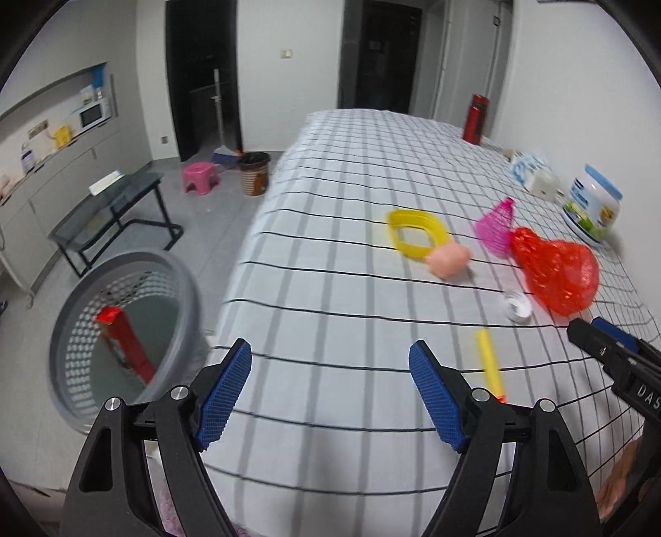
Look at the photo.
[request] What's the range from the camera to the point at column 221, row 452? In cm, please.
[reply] 12.7
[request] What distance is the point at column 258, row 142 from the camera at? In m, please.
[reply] 2.155
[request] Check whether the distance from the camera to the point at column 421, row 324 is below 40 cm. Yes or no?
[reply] yes
